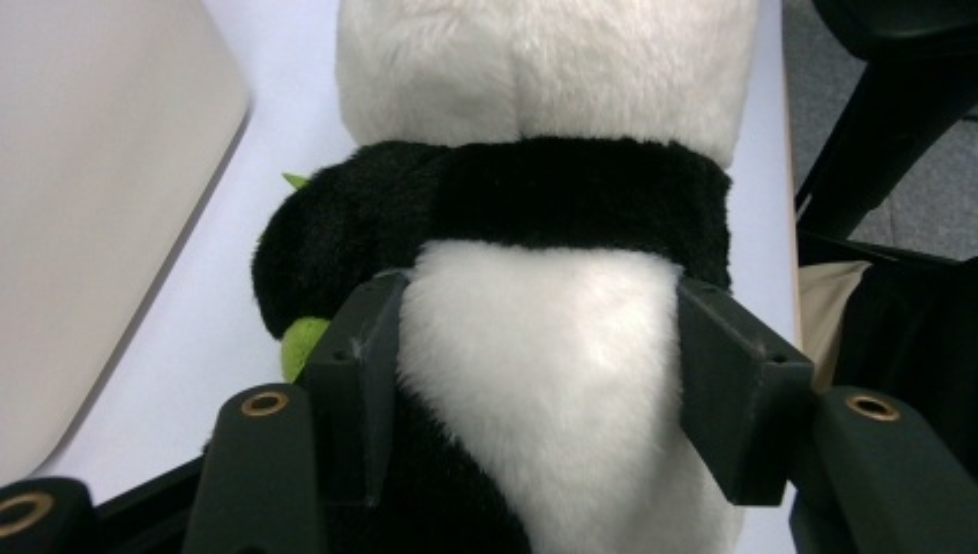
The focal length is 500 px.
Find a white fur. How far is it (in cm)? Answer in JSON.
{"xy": [462, 72], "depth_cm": 11.4}
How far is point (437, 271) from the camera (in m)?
0.09
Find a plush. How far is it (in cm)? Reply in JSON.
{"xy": [531, 185], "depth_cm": 11.5}
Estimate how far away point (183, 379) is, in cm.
23.6
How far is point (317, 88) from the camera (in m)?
0.30
